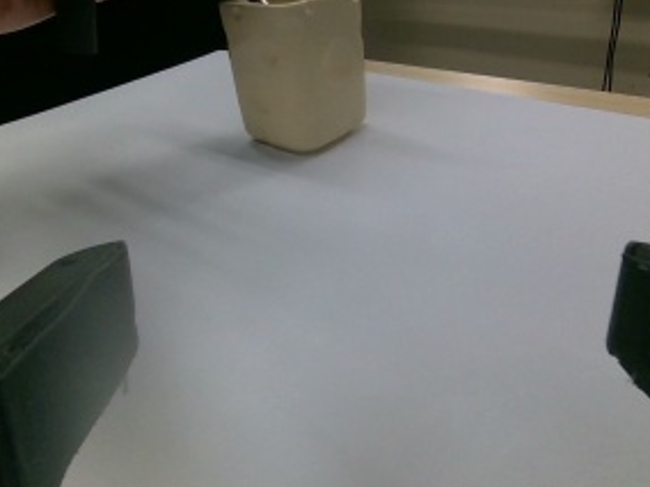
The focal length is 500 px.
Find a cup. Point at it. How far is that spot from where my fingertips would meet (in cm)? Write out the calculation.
Where the fingertips would meet: pixel (365, 254), depth: about 11.2 cm
Cup: pixel (296, 42), depth: about 32.5 cm
Forward = object depth - fingertip depth = 32.5 - 11.2 = 21.3 cm
Right of the fingertips: about -2.8 cm
Down from the fingertips: about -12.7 cm
Total distance = sqrt(forward^2 + right^2 + down^2) = sqrt(21.3^2 + (-2.8)^2 + (-12.7)^2) = 25.0 cm
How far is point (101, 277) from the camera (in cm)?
7.7
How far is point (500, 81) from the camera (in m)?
0.528
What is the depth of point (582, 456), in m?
0.162
